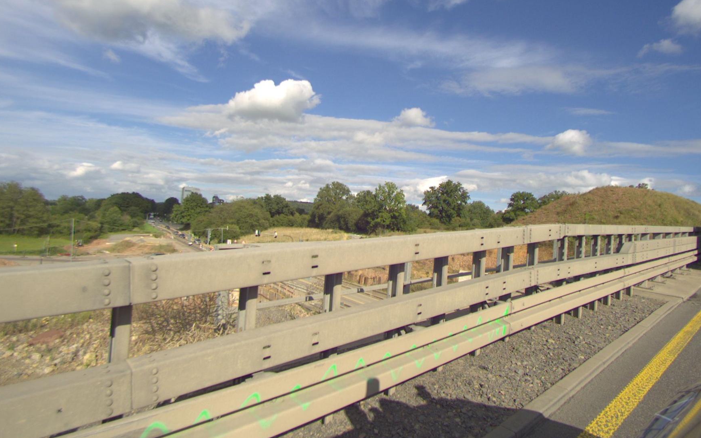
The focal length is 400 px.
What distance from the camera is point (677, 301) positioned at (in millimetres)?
7000

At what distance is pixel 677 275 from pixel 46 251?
81.8 m

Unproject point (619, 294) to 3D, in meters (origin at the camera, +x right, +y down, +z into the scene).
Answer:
(4.84, 1.31, 7.25)

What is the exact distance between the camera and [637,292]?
302 inches

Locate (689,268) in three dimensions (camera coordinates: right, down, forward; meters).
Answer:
(10.16, 1.42, 12.06)

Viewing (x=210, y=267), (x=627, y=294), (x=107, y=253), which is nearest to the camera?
(x=627, y=294)

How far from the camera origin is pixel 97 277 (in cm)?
4490

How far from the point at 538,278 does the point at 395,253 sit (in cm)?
3328

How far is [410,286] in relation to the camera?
4561cm

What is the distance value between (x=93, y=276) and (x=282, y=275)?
2319 centimetres

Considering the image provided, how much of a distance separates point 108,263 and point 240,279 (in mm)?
24193

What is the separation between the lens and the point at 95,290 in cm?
1172

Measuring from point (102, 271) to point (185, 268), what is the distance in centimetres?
1142

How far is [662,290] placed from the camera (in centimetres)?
791

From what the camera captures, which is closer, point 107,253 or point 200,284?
point 200,284

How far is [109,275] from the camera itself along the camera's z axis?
171ft

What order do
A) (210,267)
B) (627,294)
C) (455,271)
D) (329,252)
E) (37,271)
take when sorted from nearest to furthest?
(455,271) < (627,294) < (37,271) < (210,267) < (329,252)

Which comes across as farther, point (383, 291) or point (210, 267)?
point (210, 267)

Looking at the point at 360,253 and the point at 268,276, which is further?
the point at 360,253

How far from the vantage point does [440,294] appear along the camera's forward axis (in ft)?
136

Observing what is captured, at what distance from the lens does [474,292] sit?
42.6 m

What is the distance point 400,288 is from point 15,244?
6254cm

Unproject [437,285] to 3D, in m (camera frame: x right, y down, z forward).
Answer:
(9.60, 7.01, 44.01)
